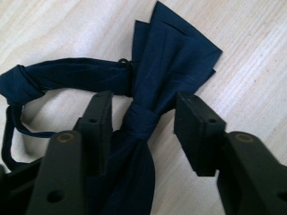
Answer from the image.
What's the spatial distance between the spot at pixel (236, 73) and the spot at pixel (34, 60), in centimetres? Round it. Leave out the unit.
13
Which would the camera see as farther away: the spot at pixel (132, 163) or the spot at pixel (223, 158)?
spot at pixel (132, 163)
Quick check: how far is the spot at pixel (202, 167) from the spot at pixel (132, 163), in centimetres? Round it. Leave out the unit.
3
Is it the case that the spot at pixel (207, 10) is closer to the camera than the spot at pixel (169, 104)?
No.
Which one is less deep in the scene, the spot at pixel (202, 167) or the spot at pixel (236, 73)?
spot at pixel (202, 167)
